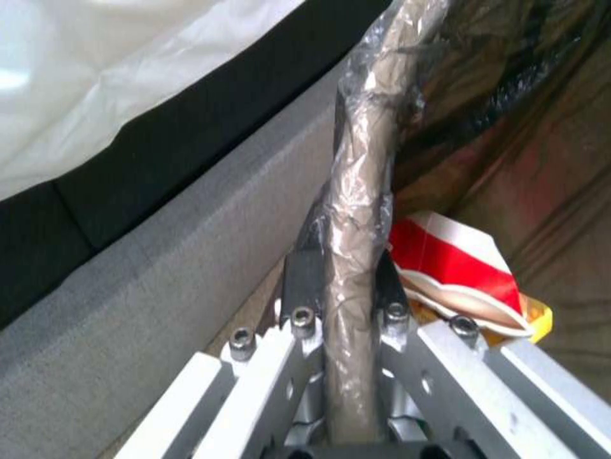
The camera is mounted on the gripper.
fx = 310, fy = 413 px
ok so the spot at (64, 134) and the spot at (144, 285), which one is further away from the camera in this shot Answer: spot at (144, 285)
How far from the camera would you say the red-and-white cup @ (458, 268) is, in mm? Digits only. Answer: 234
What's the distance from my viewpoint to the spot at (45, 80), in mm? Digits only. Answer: 186
